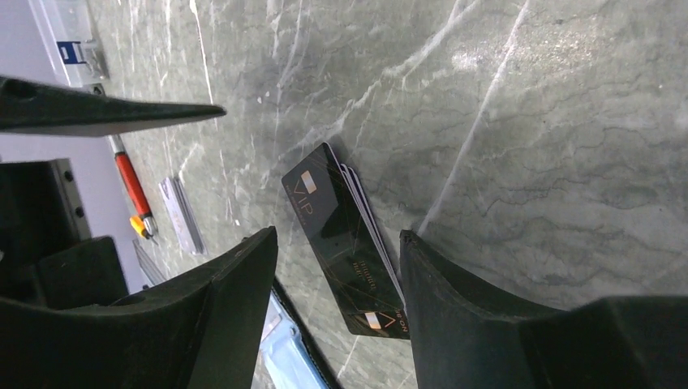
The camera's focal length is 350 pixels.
**Need depth of the spot at pixel 483,227 from the camera.**
0.124 m

**Could you figure out which of the spot at pixel 167,277 and the spot at pixel 27,117 is farther away?**
the spot at pixel 167,277

**Could you estimate how far the spot at pixel 64,299 is from the camera?**
0.162 m

**The spot at pixel 374,177 is how far from the camera?**
0.157 m

**Estimate the distance that separates the spot at pixel 374,177 and the spot at pixel 187,70.**
0.202 m

**If I'm looking through this camera, how far away is the spot at pixel 187,70?**
0.274 m

**The spot at pixel 346,33 and the spot at pixel 27,117: distance?**
0.126 m

**What is the distance between the camera and the spot at pixel 346,33?**
0.143 m

